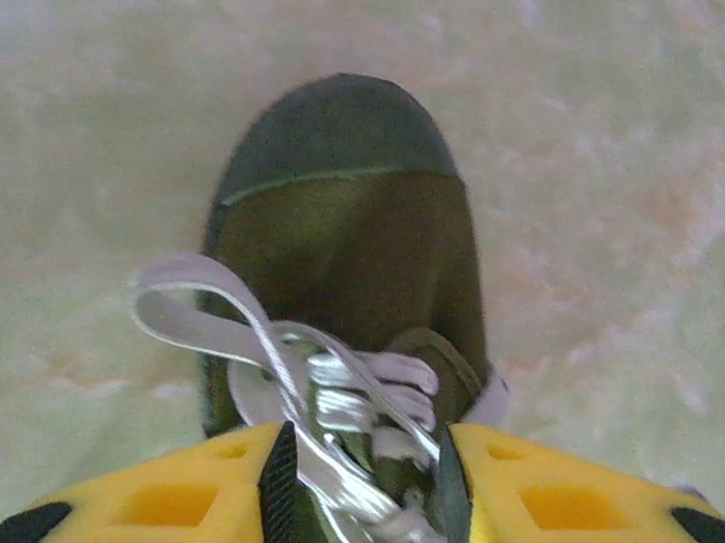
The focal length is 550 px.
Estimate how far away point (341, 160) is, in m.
0.18
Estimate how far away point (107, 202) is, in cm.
19.2
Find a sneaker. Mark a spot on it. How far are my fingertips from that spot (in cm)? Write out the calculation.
Where the fingertips would meet: at (368, 417), depth ≈ 9.5 cm
Sneaker: at (341, 232), depth ≈ 18.0 cm
Ahead = object depth - fingertip depth = 18.0 - 9.5 = 8.5 cm
Right of the fingertips ≈ -0.8 cm
Down from the fingertips ≈ -3.4 cm
Straight-line distance = sqrt(ahead^2 + right^2 + down^2) = sqrt(8.5^2 + (-0.8)^2 + (-3.4)^2) = 9.2 cm
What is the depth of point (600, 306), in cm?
26.3
